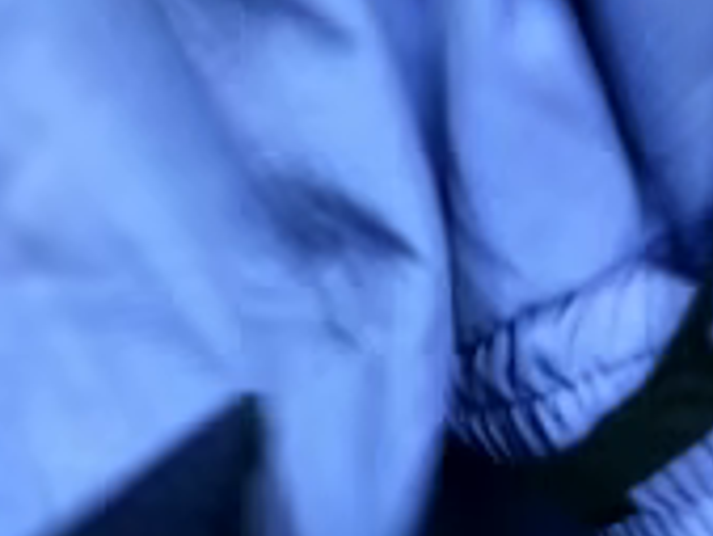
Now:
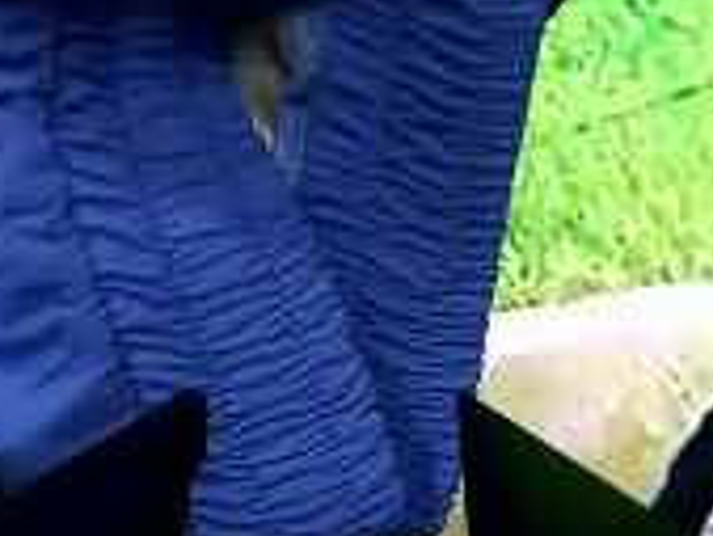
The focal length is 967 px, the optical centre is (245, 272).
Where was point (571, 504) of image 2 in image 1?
on the gripper
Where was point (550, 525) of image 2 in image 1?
on the gripper
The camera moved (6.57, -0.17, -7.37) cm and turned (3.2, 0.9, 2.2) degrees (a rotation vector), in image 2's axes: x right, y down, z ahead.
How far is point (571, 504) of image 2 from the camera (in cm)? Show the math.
In image 1: it moves with the camera, so can't triangulate
Depth by eye ≈ 12.0 cm
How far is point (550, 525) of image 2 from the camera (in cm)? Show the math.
In image 1: it moves with the camera, so can't triangulate
Depth by eye ≈ 11.7 cm
